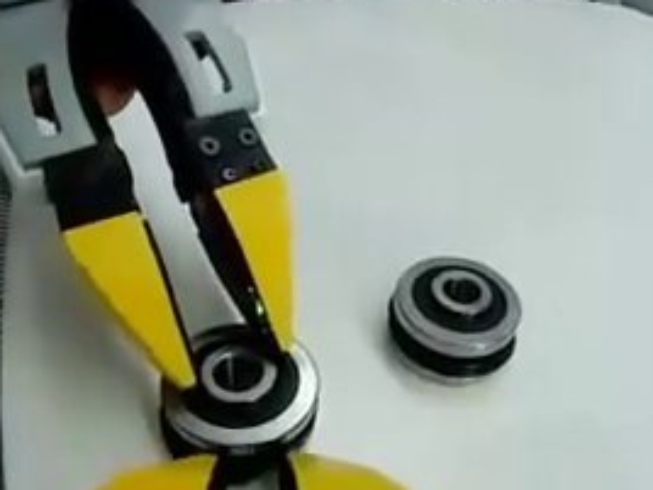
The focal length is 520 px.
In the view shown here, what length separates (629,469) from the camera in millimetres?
128

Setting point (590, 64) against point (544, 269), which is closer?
point (544, 269)

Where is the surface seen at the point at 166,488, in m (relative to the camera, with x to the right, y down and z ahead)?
(-0.029, 0.047, 0.088)

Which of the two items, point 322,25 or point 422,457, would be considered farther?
point 322,25

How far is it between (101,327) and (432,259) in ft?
0.38

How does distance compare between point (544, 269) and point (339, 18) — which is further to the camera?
point (339, 18)

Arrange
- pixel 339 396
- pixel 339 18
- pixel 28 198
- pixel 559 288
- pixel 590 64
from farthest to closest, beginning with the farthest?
pixel 339 18, pixel 590 64, pixel 28 198, pixel 559 288, pixel 339 396

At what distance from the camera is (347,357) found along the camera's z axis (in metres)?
0.16

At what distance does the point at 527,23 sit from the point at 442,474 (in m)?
0.64

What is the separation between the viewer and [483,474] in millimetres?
130

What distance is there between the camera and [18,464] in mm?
117

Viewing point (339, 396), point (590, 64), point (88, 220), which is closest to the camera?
point (88, 220)

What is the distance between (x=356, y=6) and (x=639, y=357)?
568 mm

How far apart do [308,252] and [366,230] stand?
0.03 m

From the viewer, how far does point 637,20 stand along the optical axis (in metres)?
0.82

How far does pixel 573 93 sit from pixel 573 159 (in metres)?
0.14

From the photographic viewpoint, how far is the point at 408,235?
0.712ft

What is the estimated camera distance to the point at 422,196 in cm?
24.4

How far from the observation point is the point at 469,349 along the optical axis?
0.15m

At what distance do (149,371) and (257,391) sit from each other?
0.149 ft

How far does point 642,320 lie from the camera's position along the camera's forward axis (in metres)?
0.18

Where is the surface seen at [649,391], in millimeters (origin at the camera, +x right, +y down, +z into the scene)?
(116, 52, 151)

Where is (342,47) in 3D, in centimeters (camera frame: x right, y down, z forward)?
(1.8, -17.7, 44.2)
